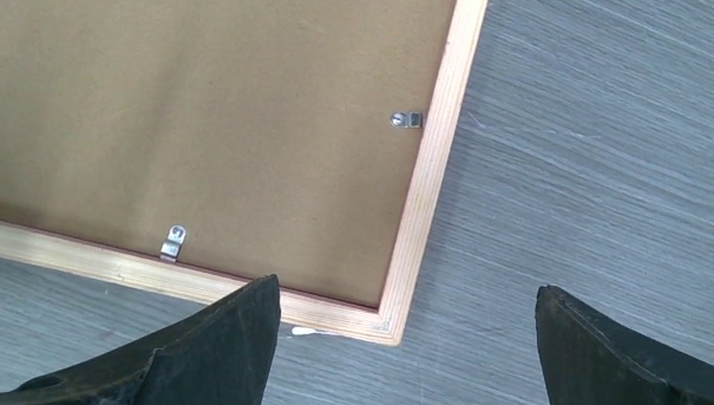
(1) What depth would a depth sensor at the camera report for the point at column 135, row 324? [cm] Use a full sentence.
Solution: The range from the camera to the point at column 135, row 324 is 28.2 centimeters.
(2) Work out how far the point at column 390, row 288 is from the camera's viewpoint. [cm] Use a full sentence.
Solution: From the lens, the point at column 390, row 288 is about 26.5 centimeters away.
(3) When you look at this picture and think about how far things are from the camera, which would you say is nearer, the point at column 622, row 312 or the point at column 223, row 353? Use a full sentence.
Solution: Looking at the point at column 622, row 312 and the point at column 223, row 353, the camera sits closer to the point at column 223, row 353.
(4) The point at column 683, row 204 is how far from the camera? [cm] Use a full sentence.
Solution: The image puts the point at column 683, row 204 at a depth of 27.7 centimeters.
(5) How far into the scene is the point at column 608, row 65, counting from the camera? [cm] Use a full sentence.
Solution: From the lens, the point at column 608, row 65 is about 27.8 centimeters away.
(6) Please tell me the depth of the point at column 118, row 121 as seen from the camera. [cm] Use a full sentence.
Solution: The scene depth at the point at column 118, row 121 is 27.7 centimeters.
